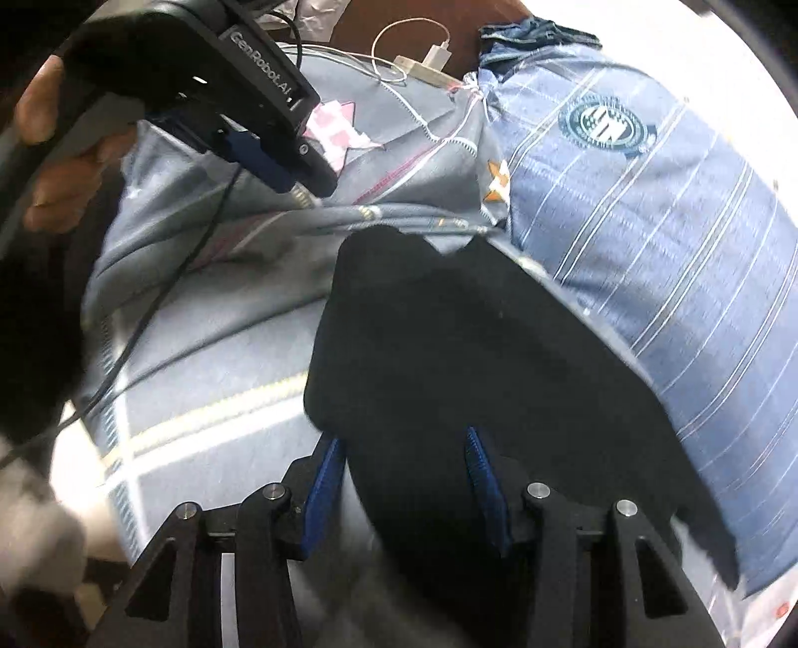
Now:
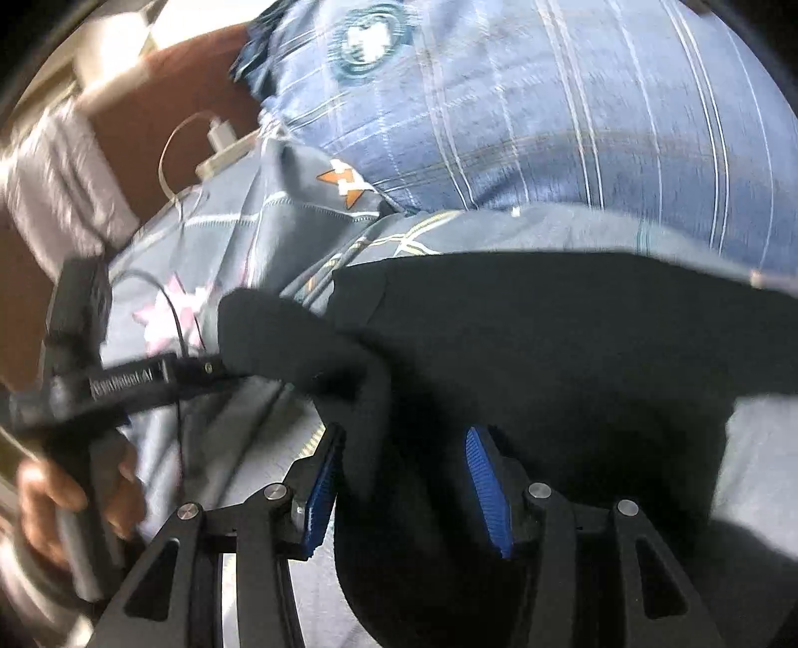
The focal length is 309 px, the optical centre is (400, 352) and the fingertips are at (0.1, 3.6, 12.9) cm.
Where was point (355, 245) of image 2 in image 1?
[479, 229]
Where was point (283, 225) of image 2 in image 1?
[459, 165]
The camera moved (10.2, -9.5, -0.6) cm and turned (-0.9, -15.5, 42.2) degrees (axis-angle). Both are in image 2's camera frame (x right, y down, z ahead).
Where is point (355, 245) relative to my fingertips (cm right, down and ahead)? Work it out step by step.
In image 1: (479, 229)
Lens distortion: small
With the camera's turn undone = (479, 229) rotated by (0.9, 15.5, -42.2) degrees = (451, 162)
Parallax in x = 451 - 355 = 96 px
Pixels from centre = 451 - 400 = 51 px
Depth = (focal length · move right - pixels from centre · move ahead) / parallax = (309 · 10.2 - 51 · (-0.6)) / 96 = (3151.8 - (-30.6)) / 96 = 3182.4 / 96 = 33.1 cm
Right of the camera ≈ -5.0 cm
Down from the camera ≈ -12.1 cm
From the fingertips = (right, down, depth) - fingertips = (-5.0, -12.1, 33.1) - (0.1, 3.6, 12.9) = (-5.1, -15.7, 20.2) cm
Would the fingertips close on that exact spot? no
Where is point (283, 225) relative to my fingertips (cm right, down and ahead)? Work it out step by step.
In image 1: (459, 165)
Lens distortion: noticeable, but triangulation still works here
With the camera's turn undone = (459, 165) rotated by (0.9, 15.5, -42.2) degrees = (391, 133)
Parallax in x = 391 - 283 = 108 px
Pixels from centre = 391 - 400 = -9 px
Depth = (focal length · move right - pixels from centre · move ahead) / parallax = (309 · 10.2 - (-9) · (-0.6)) / 108 = (3151.8 - 5.4) / 108 = 3146.4 / 108 = 29.1 cm
Right of the camera ≈ -12.4 cm
Down from the camera ≈ -13.6 cm
From the fingertips = (right, down, depth) - fingertips = (-12.4, -13.6, 29.1) - (0.1, 3.6, 12.9) = (-12.5, -17.2, 16.2) cm
Would the fingertips close on that exact spot? no
